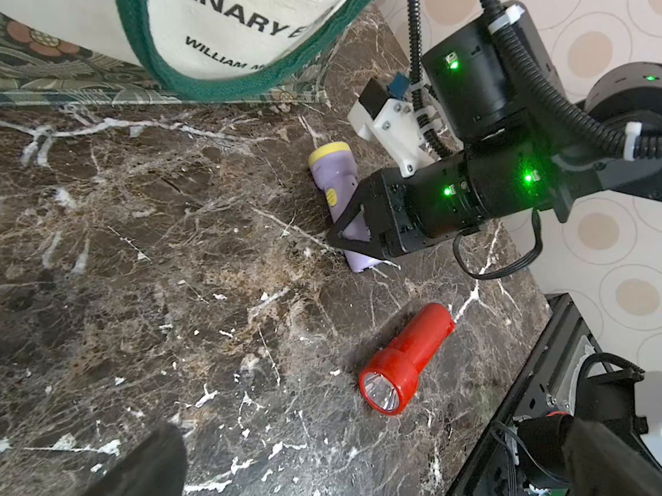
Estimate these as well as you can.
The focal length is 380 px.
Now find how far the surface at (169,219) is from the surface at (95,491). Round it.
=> Around 10 inches.
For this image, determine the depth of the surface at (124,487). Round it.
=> Around 3 inches.
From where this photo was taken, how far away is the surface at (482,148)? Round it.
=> Around 10 inches.
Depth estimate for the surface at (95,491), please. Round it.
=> Around 3 inches.
